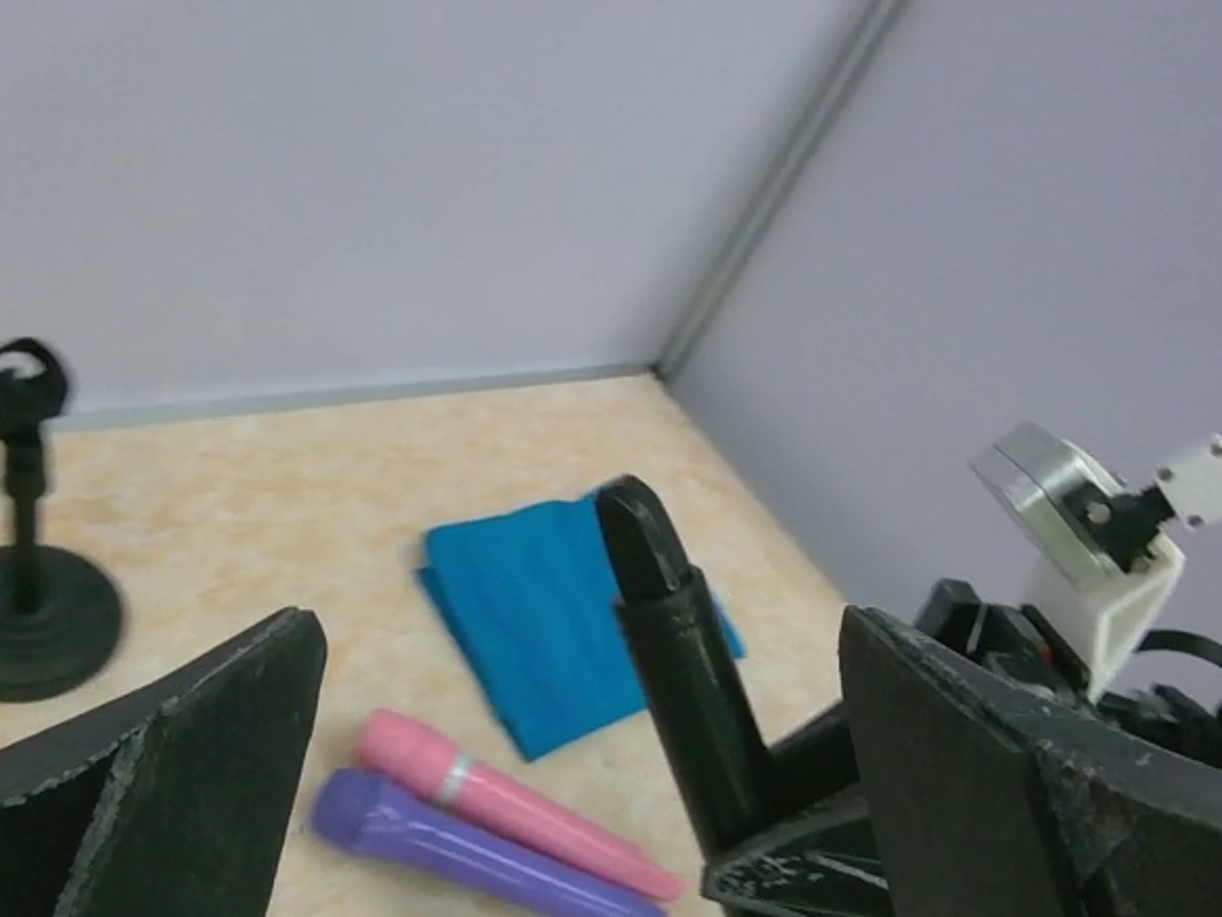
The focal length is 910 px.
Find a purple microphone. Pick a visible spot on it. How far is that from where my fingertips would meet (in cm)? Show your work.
Where the fingertips would meet: at (577, 620), depth ≈ 14.9 cm
Purple microphone: at (375, 821), depth ≈ 52.3 cm
Ahead = object depth - fingertip depth = 52.3 - 14.9 = 37.4 cm
Right of the fingertips ≈ -11.7 cm
Down from the fingertips ≈ 16.6 cm
Total distance = √(ahead² + right² + down²) = √(37.4² + (-11.7)² + 16.6²) = 42.6 cm
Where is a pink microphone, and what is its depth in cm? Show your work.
Pixel: (404, 748)
Opposite edges: (365, 730), (679, 893)
Size in the image = √((679 - 365)² + (893 - 730)²) = 354 px
True size ≈ 23.5 cm
Distance from the camera = focal length × true size / size in the image = 910 × 23.5 / 354 = 60.4 cm
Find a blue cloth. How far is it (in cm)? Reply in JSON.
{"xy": [515, 576], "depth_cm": 73.3}
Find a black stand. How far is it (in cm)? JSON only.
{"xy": [24, 612], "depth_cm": 54.3}
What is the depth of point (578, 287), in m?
0.95
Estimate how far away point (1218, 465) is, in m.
0.25
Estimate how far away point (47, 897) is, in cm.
7.2
